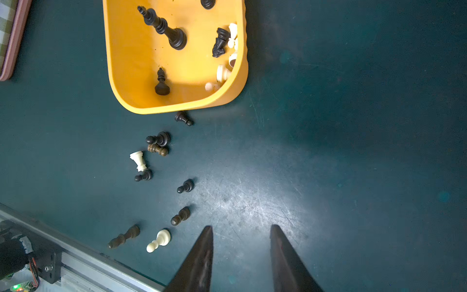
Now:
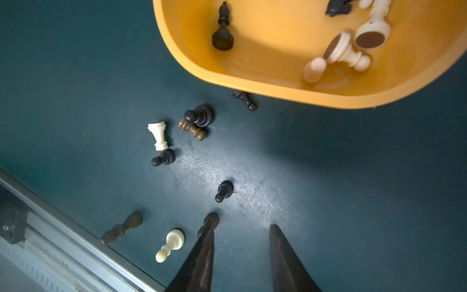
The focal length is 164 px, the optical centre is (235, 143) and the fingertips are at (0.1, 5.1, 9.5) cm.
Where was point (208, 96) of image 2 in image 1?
[164, 126]
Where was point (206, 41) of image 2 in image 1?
[153, 93]
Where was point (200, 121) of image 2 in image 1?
[159, 142]
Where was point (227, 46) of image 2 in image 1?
[166, 92]
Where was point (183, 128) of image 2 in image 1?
[151, 150]
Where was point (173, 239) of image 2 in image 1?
[161, 236]
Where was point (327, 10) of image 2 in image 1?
[213, 55]
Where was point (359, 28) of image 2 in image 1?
[229, 58]
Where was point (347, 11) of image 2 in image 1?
[224, 52]
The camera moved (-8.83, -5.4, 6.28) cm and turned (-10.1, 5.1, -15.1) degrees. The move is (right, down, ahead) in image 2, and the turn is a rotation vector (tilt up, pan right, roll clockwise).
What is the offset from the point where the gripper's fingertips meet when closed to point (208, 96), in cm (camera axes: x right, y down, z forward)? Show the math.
Match in image 1: (164, 126)
Lens distortion: small
Corrected for the turn = (164, 126) rotated by (10.1, -5.1, 15.1) degrees = (154, 73)
Parallax in x = 154 − 208 = -54 px
Pixels from centre = 154 − 235 = -81 px
Depth = (focal length × move right − pixels from centre × move ahead) / parallax = (164 × (-8.83) − (-81) × 6.28) / (-54) = (-1448.12 − (-508.68)) / (-54) = -939.44 / (-54) = 17.4 cm
Right of the camera ≈ -2.9 cm
Down from the camera ≈ -4.7 cm
From the fingertips = (right, down, depth) − fingertips = (-2.9, -4.7, 17.4) − (0.1, 5.1, 9.5) = (-3.0, -9.8, 7.9) cm
Would the fingertips close on that exact spot? no
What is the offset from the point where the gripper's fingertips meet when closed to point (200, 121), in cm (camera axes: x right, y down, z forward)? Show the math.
Match in image 1: (159, 142)
Lens distortion: small
Corrected for the turn = (159, 142) rotated by (10.1, -5.1, 15.1) degrees = (145, 89)
Parallax in x = 145 − 200 = -55 px
Pixels from centre = 145 − 235 = -90 px
Depth = (focal length × move right − pixels from centre × move ahead) / parallax = (164 × (-8.83) − (-90) × 6.28) / (-55) = (-1448.12 − (-565.2)) / (-55) = -882.92 / (-55) = 16.1 cm
Right of the camera ≈ -3.5 cm
Down from the camera ≈ -2.0 cm
From the fingertips = (right, down, depth) − fingertips = (-3.5, -2.0, 16.1) − (0.1, 5.1, 9.5) = (-3.6, -7.1, 6.6) cm
Would the fingertips close on that exact spot? no
